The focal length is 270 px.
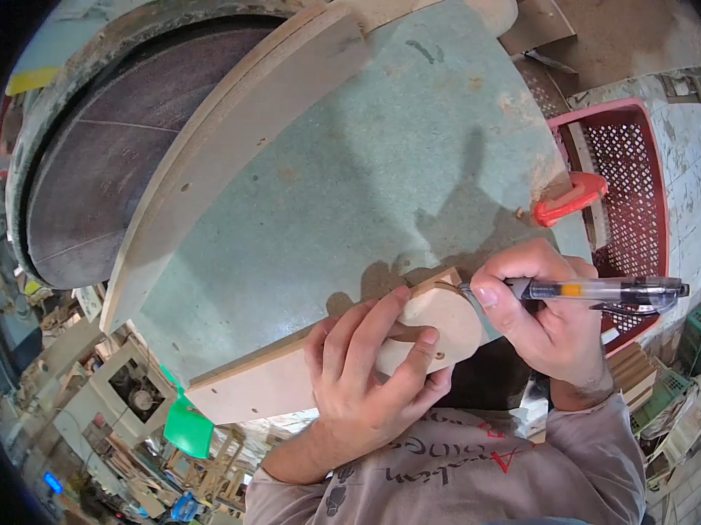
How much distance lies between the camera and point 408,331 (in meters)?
0.176

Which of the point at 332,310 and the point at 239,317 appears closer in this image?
the point at 332,310

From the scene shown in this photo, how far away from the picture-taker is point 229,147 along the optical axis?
0.165 m

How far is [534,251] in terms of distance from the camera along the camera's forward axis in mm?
105

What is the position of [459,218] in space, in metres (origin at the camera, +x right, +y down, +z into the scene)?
(0.068, -0.028, 0.159)

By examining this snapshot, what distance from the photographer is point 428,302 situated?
6.51 inches

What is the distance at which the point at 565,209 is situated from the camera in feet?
0.406

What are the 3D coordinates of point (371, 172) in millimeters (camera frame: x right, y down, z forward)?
(12, -55, 159)

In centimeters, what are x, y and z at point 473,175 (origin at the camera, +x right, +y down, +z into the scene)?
(7.4, -5.4, 14.6)

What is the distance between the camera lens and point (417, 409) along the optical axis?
6.96 inches

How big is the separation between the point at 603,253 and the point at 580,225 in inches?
33.78

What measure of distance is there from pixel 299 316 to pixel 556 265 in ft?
0.594

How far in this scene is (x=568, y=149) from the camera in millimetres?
541

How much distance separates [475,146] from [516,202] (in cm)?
4.5

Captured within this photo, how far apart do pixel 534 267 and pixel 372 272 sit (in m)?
0.106

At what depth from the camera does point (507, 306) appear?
0.383 ft

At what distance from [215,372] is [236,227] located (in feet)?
0.610

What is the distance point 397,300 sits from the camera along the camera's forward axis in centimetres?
16.2

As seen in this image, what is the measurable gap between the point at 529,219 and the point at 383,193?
0.099 m
